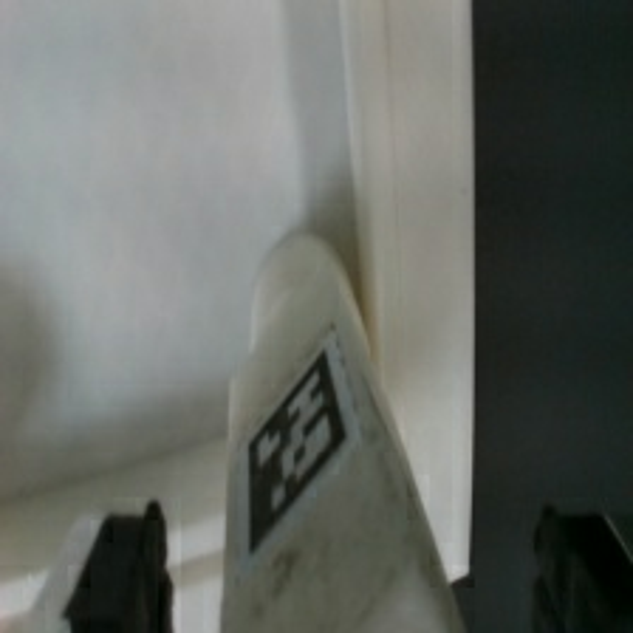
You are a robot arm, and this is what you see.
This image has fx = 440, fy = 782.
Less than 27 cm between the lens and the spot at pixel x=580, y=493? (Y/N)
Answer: Y
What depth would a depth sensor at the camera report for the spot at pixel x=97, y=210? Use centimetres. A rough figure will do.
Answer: approx. 13 cm
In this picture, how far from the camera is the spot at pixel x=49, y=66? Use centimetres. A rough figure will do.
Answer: approx. 12 cm
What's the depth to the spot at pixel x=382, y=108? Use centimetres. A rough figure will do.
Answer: approx. 11 cm
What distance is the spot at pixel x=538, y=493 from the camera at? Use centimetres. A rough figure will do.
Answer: approx. 18 cm
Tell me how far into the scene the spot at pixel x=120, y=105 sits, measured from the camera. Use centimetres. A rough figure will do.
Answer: approx. 13 cm
